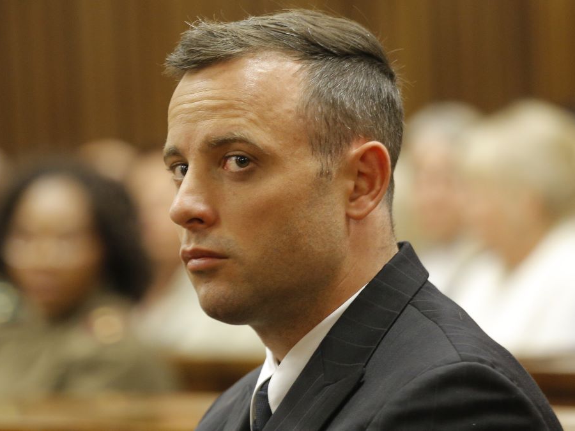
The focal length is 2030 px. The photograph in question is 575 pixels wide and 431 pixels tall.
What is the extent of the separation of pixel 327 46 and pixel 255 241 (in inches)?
12.9

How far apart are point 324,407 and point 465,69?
1000 cm

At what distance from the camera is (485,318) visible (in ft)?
26.8

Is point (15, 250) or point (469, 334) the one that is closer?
point (469, 334)

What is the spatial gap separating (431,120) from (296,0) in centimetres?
128

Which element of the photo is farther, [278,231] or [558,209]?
[558,209]

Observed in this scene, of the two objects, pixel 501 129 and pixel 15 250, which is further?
pixel 501 129

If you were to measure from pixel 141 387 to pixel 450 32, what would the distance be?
6500 mm

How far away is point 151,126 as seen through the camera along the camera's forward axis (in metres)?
15.0

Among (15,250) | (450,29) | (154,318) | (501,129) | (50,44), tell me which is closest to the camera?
(15,250)

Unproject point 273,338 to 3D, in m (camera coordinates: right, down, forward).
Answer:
(-0.02, 0.19, 3.05)

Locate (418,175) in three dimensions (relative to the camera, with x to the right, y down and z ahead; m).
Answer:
(0.64, -0.19, 9.85)

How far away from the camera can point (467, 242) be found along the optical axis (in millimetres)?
9498

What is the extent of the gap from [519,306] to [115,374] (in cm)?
190

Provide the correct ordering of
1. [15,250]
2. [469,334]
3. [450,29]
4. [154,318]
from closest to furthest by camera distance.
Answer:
[469,334] → [15,250] → [154,318] → [450,29]

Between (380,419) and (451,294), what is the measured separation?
653 cm

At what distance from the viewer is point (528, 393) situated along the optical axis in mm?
2585

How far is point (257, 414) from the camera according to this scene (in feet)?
9.83

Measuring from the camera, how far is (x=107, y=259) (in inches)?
279

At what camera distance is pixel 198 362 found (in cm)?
754

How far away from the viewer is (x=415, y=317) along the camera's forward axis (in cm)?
279

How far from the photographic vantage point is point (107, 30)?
1492cm

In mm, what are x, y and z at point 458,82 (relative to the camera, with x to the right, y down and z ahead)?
(1065, -828, 12650)
